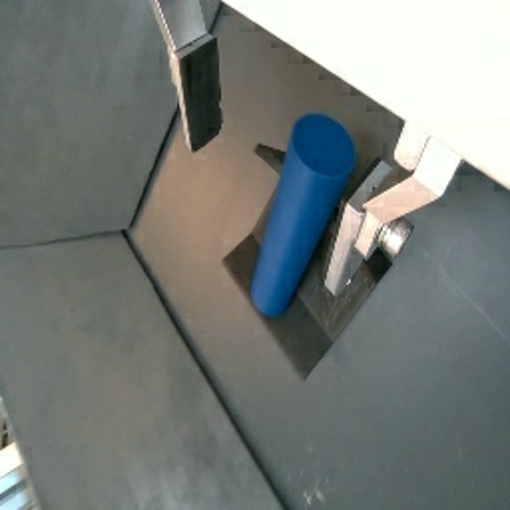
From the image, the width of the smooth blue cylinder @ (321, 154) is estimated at 4 cm.
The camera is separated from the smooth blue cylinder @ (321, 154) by 18 cm.
